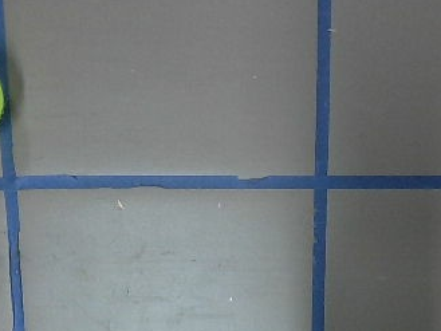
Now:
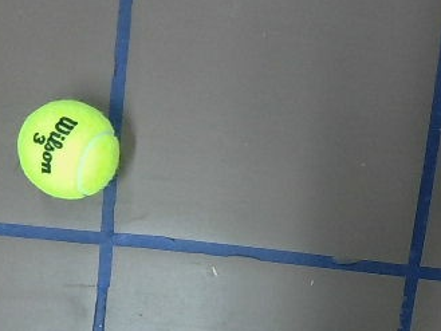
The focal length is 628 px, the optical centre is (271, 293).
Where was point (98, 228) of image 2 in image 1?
[0, 174]
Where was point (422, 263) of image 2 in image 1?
[330, 172]
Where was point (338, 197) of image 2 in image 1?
[234, 114]
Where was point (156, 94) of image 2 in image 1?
[36, 30]
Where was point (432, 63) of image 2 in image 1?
out of view
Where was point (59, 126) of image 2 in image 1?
out of view
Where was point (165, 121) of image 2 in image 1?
[50, 56]
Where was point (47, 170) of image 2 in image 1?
out of view
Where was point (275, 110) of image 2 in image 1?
[158, 31]
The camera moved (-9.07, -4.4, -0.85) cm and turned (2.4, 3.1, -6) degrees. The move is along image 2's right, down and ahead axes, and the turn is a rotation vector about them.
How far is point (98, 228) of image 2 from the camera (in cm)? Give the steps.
Match in image 1: (0, 174)
Lens distortion: small
With the camera's turn undone = (0, 174) rotated by (-2.4, -3.1, 6) degrees = (-26, 169)
Shift in x = -26 − 98 = -124 px
Pixels from centre = -26 − 271 = -297 px
Depth = (focal length × move right − pixels from centre × move ahead) / shift = (628 × (-9.07) − (-297) × (-0.85)) / (-124) = (-5695.96 − 252.45) / (-124) = -5948.41 / (-124) = 48.0 cm
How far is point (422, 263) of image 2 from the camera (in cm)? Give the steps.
Match in image 1: (330, 172)
Lens distortion: small
With the camera's turn undone = (330, 172) rotated by (-2.4, -3.1, 6) degrees = (306, 204)
Shift in x = 306 − 422 = -116 px
Pixels from centre = 306 − 271 = 35 px
Depth = (focal length × move right − pixels from centre × move ahead) / shift = (628 × (-9.07) − 35 × (-0.85)) / (-116) = (-5695.96 − (-29.75)) / (-116) = -5666.21 / (-116) = 48.8 cm
